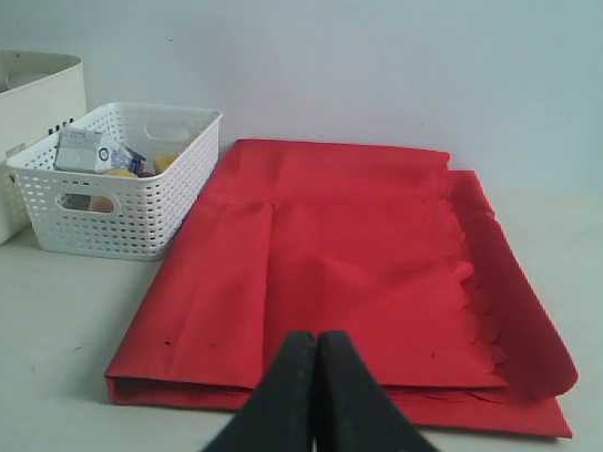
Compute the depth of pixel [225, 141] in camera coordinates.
About 69.4 cm
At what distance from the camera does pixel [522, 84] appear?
About 62.2 cm
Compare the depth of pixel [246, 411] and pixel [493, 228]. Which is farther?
Pixel [493, 228]
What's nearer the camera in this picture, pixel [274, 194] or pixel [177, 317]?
Pixel [177, 317]
